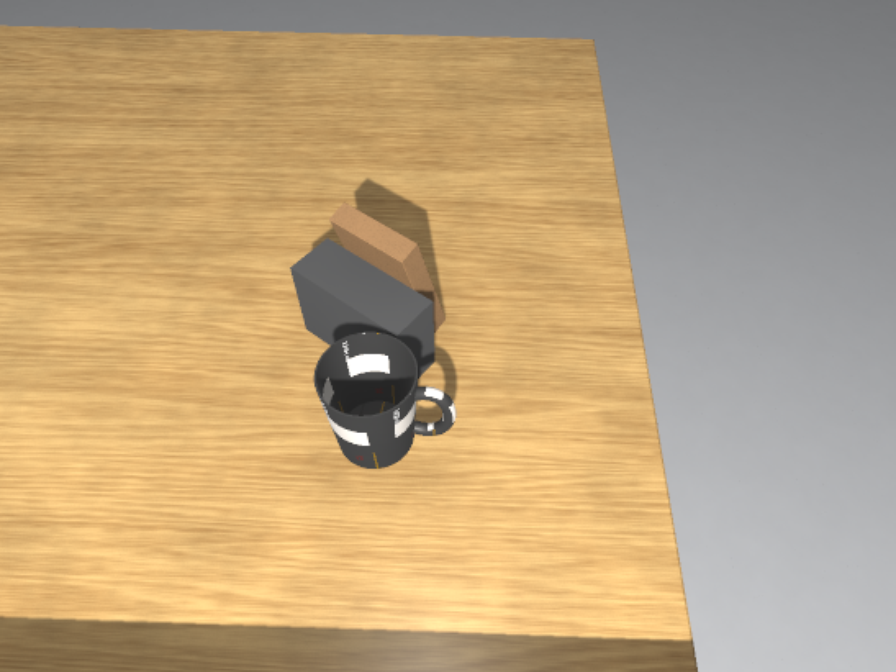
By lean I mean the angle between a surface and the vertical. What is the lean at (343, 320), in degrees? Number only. 0
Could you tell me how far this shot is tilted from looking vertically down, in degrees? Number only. 37
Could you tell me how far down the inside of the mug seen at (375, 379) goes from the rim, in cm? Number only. 8.0
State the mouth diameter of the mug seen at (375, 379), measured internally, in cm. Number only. 6.8
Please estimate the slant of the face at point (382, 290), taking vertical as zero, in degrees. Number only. 90
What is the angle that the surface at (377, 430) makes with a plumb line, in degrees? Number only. 4
